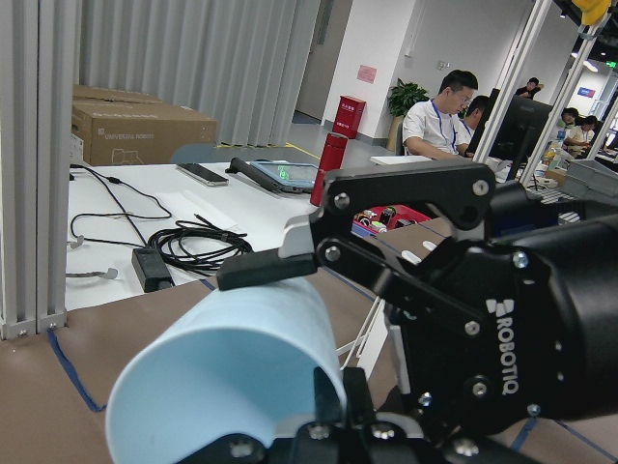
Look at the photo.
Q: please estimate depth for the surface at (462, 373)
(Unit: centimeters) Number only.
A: 17.0
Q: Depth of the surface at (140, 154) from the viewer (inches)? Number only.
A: 114.5
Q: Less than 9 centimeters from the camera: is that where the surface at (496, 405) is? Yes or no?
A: no
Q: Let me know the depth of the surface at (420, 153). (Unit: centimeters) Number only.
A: 274.4
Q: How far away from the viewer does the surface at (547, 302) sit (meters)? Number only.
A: 0.156
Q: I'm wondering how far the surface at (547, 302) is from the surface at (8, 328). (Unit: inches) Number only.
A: 21.0
